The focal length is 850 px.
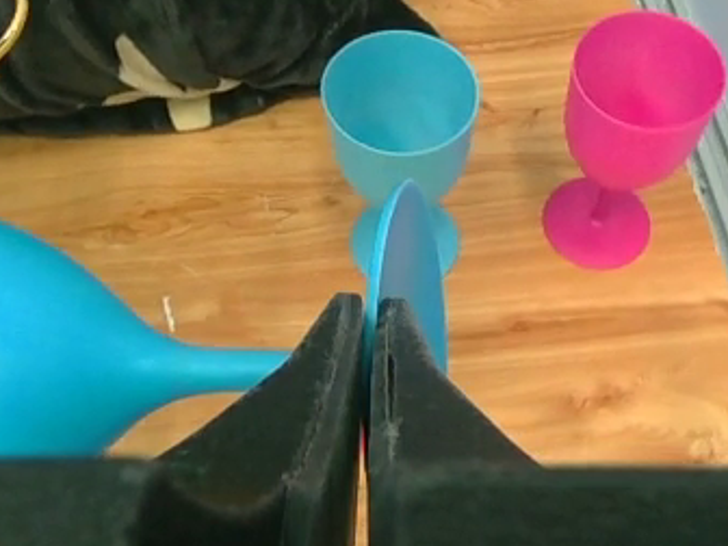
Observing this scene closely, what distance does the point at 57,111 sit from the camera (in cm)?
58.2

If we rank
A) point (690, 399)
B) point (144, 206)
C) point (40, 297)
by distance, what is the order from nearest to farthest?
point (40, 297) < point (690, 399) < point (144, 206)

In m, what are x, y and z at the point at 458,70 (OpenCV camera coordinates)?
(0.051, -0.110, 0.449)

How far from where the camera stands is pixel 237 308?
569 millimetres

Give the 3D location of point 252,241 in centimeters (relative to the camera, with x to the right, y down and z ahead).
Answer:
(-7.7, -2.3, 59.2)

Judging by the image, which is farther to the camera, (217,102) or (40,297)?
(217,102)

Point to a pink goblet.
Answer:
(642, 111)

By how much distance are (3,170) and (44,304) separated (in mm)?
503

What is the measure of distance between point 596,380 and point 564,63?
26.0cm

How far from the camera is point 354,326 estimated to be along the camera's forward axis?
0.420ft

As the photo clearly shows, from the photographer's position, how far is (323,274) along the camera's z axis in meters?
0.577

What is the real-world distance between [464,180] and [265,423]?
528 millimetres

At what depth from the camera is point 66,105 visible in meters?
0.576

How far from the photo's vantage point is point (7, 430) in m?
0.167

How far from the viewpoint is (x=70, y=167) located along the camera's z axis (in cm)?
62.7

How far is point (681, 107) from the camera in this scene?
0.476m

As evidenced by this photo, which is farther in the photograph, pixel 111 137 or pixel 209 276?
pixel 111 137

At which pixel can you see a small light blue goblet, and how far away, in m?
(397, 111), 0.487 m

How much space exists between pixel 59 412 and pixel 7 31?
0.392m
